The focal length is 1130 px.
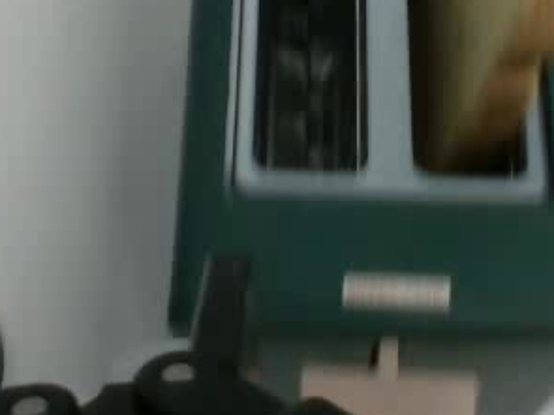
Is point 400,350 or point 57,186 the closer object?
point 400,350

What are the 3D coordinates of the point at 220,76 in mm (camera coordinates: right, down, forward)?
(-18, -41, 354)

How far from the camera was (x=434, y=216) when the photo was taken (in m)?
0.333

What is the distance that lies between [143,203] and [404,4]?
19.5 centimetres

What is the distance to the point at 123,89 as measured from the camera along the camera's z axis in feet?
1.768

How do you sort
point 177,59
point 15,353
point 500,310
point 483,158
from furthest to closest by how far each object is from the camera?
point 177,59 → point 15,353 → point 483,158 → point 500,310

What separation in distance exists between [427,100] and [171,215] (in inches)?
6.22

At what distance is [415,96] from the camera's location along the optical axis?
0.415 metres

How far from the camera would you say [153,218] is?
514 millimetres

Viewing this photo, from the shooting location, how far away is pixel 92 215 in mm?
514

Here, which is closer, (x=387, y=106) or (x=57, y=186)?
(x=387, y=106)

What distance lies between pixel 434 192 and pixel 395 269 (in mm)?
27

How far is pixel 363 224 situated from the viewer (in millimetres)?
333

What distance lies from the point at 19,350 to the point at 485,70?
25.0 centimetres

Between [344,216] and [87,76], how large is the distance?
244 millimetres

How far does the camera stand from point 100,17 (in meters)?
0.554

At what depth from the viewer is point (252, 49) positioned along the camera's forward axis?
1.170 feet

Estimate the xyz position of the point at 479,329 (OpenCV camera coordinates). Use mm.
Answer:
(57, 35, 323)

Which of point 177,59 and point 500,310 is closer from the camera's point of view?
point 500,310

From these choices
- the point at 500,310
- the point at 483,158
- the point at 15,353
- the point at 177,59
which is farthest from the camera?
the point at 177,59

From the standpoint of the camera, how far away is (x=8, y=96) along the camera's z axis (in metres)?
0.538

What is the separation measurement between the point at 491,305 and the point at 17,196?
26.6cm

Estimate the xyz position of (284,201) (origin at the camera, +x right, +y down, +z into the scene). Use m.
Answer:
(0.002, -0.002, 0.335)
